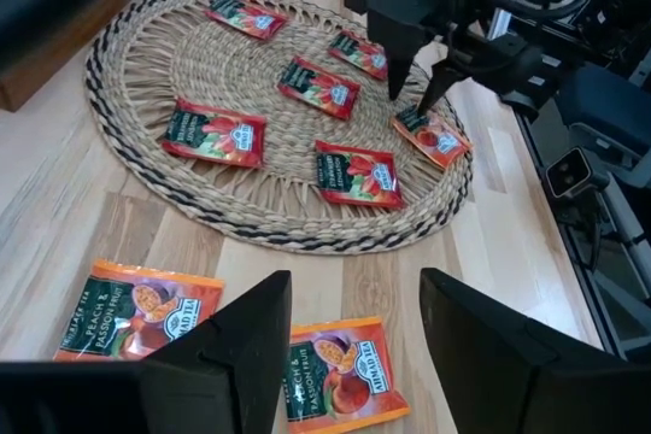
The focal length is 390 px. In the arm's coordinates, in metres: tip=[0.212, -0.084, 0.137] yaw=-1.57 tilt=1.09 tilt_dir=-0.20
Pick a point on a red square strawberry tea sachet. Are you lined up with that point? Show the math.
Red square strawberry tea sachet: at (215, 134)
Going straight down, the gripper lands at: (248, 418)
Offset right in the image ≈ -0.056 m
Offset up in the image ≈ 0.195 m
Image right, in the arm's axes = (cos(yaw), sin(yaw)) = (cos(-1.57), sin(-1.57)) = (0.001, -1.000)
Image up, in the arm's axes = (-sin(yaw), cos(yaw)) = (1.000, 0.001)
Move = offset right × image right + offset up × image up = -0.056 × (0.001, -1.000) + 0.195 × (1.000, 0.001) = (0.195, 0.056) m
Goal = tip + move = (0.212, -0.084) + (0.195, 0.056) = (0.407, -0.028) m
Distance to move = √(0.195² + 0.056²) = 0.203 m
Lined up (within 0.02 m)? 0.203 ≥ 0.02, so no
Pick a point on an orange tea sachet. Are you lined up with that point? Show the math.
Orange tea sachet: at (142, 305)
Going straight down, the gripper lands at: (248, 418)
Offset right in the image ≈ -0.070 m
Offset up in the image ≈ 0.054 m
Image right, in the arm's axes = (cos(yaw), sin(yaw)) = (cos(-1.57), sin(-1.57)) = (0.001, -1.000)
Image up, in the arm's axes = (-sin(yaw), cos(yaw)) = (1.000, 0.001)
Move = offset right × image right + offset up × image up = -0.070 × (0.001, -1.000) + 0.054 × (1.000, 0.001) = (0.054, 0.070) m
Goal = tip + move = (0.212, -0.084) + (0.054, 0.070) = (0.266, -0.014) m
Distance to move = √(0.054² + 0.070²) = 0.088 m
Lined up (within 0.02 m)? 0.088 ≥ 0.02, so no
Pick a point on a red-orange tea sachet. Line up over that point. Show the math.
Red-orange tea sachet: at (426, 130)
Going straight down, the gripper lands at: (248, 418)
Offset right in the image ≈ 0.143 m
Offset up in the image ≈ 0.277 m
Image right, in the arm's axes = (cos(yaw), sin(yaw)) = (cos(-1.57), sin(-1.57)) = (0.001, -1.000)
Image up, in the arm's axes = (-sin(yaw), cos(yaw)) = (1.000, 0.001)
Move = offset right × image right + offset up × image up = 0.143 × (0.001, -1.000) + 0.277 × (1.000, 0.001) = (0.277, -0.143) m
Goal = tip + move = (0.212, -0.084) + (0.277, -0.143) = (0.489, -0.227) m
Distance to move = √(0.277² + (-0.143)²) = 0.312 m
Lined up before moving (within 0.02 m)? 0.312 ≥ 0.02, so no
